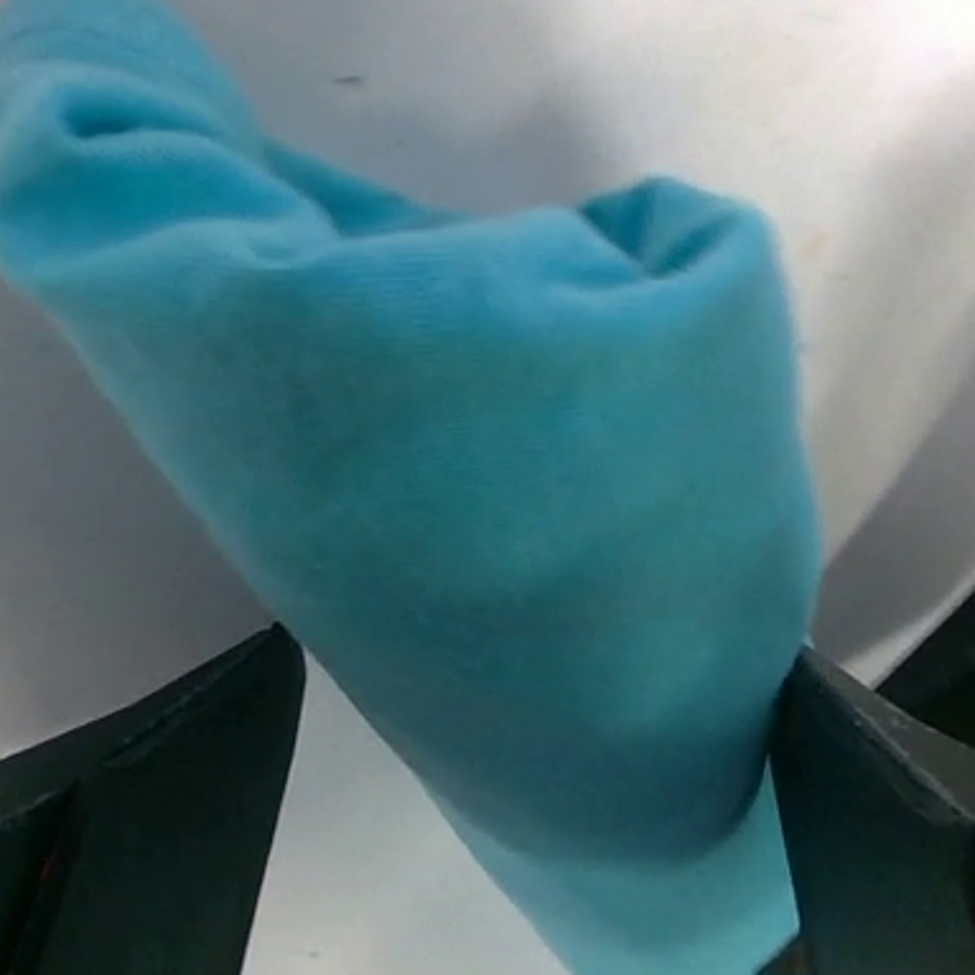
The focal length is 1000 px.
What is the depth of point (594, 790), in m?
0.126
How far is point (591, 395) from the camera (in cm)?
10.2
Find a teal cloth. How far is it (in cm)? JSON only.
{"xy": [492, 451], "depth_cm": 10.0}
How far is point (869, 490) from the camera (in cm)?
21.5
